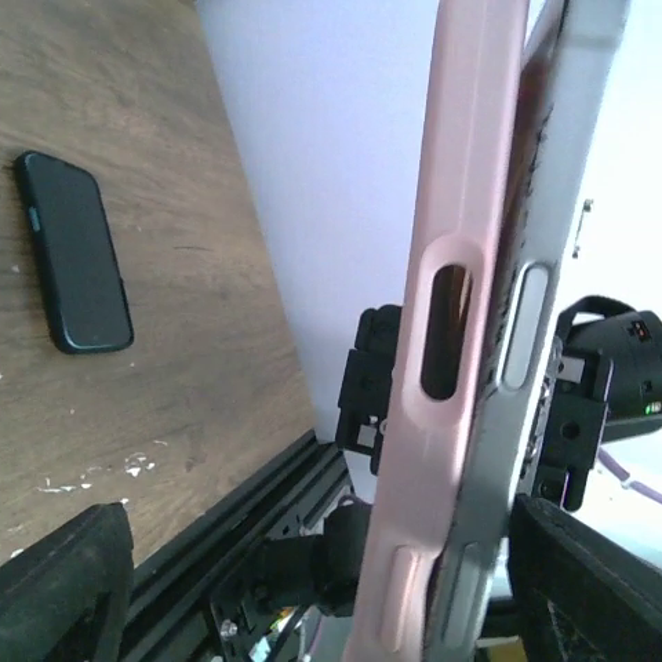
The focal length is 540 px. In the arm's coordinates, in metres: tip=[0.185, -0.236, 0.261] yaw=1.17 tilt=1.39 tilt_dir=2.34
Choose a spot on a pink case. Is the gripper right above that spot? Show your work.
Pink case: at (480, 33)
Spot straight below the gripper: (319, 532)
Gap right in the picture ≈ -0.053 m (as if seen from straight overhead; perspective puts the point's pixel right of the landing spot)
Gap up in the picture ≈ 0.037 m
Picture right, in the arm's axes = (cos(yaw), sin(yaw)) = (cos(1.17), sin(1.17)) = (0.390, 0.921)
Picture up, in the arm's axes = (-sin(yaw), cos(yaw)) = (-0.921, 0.390)
Move = gap right · picture right + gap up · picture up = -0.053 · (0.390, 0.921) + 0.037 · (-0.921, 0.390) = (-0.055, -0.034) m
Goal = tip + move = (0.185, -0.236) + (-0.055, -0.034) = (0.130, -0.270) m
Distance to move = √((-0.055)² + (-0.034)²) = 0.065 m
Lined up (within 0.02 m)? 0.065 ≥ 0.02, so no
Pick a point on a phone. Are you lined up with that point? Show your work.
Phone: at (82, 283)
Spot straight below the gripper: (319, 532)
Gap right in the picture ≈ 0.093 m (as if seen from straight overhead; perspective puts the point's pixel left of the landing spot)
Gap up in the picture ≈ 0.253 m
Picture right, in the arm's axes = (cos(yaw), sin(yaw)) = (cos(1.17), sin(1.17)) = (0.390, 0.921)
Picture up, in the arm's axes = (-sin(yaw), cos(yaw)) = (-0.921, 0.390)
Move = gap right · picture right + gap up · picture up = 0.093 · (0.390, 0.921) + 0.253 · (-0.921, 0.390) = (-0.197, 0.184) m
Goal = tip + move = (0.185, -0.236) + (-0.197, 0.184) = (-0.012, -0.052) m
Distance to move = √((-0.197)² + 0.184²) = 0.270 m
Lined up (within 0.02 m)? 0.270 ≥ 0.02, so no
